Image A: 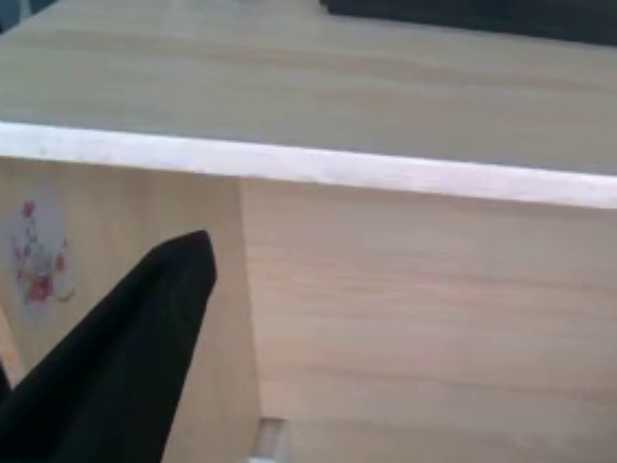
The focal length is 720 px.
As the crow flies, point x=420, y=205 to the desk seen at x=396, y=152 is 54.3 cm.
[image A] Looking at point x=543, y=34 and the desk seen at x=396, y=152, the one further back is point x=543, y=34.
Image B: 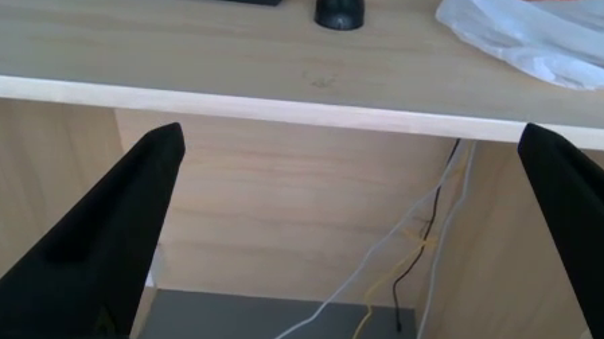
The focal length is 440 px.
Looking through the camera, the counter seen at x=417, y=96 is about 33.2 cm away.
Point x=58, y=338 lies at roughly 7.2 cm from the camera.
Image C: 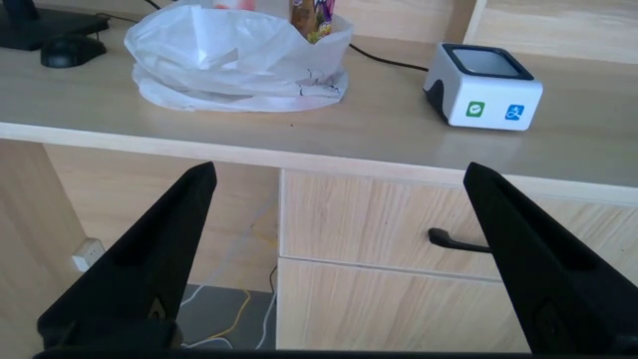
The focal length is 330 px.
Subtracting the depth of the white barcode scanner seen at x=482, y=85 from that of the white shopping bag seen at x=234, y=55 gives -7.6 cm.
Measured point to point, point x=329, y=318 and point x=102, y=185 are 87.4 cm apart.
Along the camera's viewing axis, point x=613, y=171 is 32.4 cm out.
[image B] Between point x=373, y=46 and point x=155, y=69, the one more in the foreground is point x=155, y=69.
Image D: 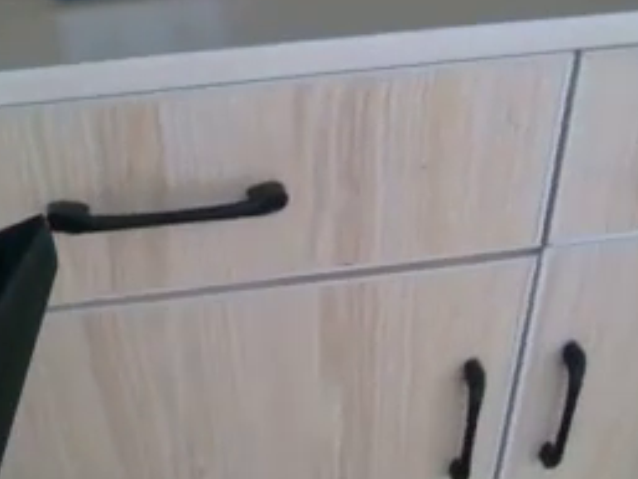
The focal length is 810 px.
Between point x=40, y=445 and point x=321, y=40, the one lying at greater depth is point x=40, y=445.
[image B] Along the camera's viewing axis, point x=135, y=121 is 91.8 cm out.
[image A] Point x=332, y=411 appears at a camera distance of 111.8 cm.
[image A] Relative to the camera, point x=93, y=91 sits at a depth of 41.3 cm.
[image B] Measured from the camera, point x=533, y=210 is 62.6 cm away.
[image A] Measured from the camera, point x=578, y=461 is 109.2 cm away.
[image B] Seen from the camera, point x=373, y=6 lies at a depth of 49.3 cm.
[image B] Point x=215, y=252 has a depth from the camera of 117.8 cm.
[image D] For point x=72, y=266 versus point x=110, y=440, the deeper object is point x=110, y=440.
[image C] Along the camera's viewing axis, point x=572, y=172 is 31.4 cm out.
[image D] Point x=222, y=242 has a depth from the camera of 47.4 cm.
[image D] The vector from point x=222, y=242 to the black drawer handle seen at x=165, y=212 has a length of 4.9 cm.
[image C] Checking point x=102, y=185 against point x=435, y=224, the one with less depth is point x=435, y=224.
